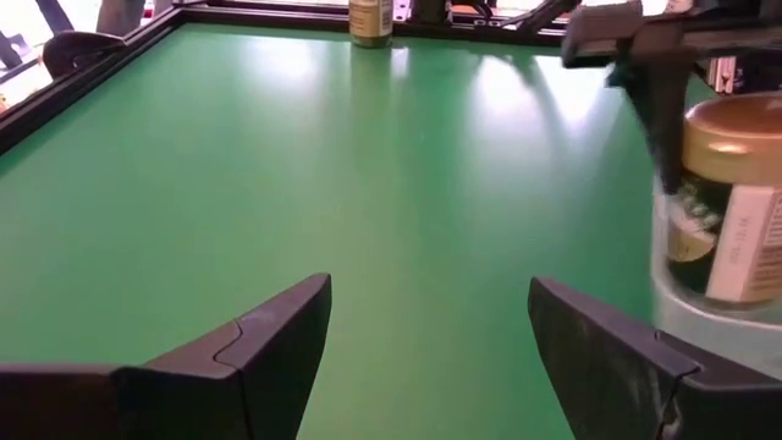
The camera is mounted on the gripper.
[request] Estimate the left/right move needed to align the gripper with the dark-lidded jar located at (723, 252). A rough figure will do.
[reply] About 15 cm right, I think.
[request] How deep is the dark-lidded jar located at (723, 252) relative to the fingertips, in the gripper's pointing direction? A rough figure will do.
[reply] Something like 8 cm.
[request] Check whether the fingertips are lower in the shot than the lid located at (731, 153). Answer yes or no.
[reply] Yes.
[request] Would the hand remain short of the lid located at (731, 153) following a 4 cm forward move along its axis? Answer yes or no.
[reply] yes
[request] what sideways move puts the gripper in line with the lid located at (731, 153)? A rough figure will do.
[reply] 14 cm right or so.
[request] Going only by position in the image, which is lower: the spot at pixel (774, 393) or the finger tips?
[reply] The spot at pixel (774, 393) is lower in the image.
